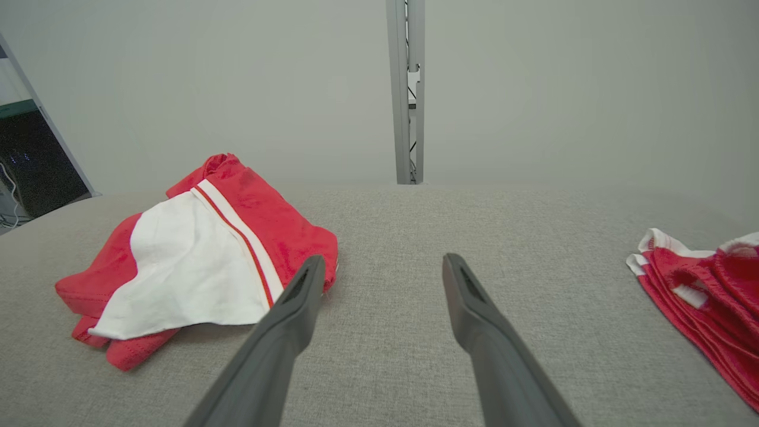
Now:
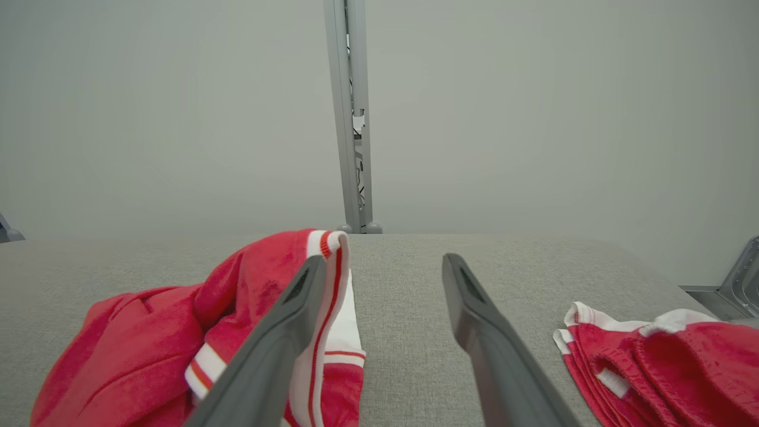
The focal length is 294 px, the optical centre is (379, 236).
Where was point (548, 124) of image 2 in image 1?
[614, 74]
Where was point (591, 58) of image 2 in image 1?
[663, 1]
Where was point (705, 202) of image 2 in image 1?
out of view
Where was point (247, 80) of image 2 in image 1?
[306, 41]
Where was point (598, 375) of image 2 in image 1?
[674, 289]
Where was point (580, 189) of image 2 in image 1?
[645, 145]
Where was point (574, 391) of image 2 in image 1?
[650, 304]
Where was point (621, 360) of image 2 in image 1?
[700, 273]
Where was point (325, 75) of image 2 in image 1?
[381, 32]
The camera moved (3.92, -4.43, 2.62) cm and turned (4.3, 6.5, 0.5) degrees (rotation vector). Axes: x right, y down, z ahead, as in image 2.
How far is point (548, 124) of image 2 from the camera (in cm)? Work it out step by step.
In image 1: (614, 74)
Lens distortion: too large to triangulate
Depth ≈ 59.5 cm
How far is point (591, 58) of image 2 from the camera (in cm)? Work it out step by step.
In image 1: (663, 1)
Lens distortion: too large to triangulate
Depth ≈ 53.4 cm
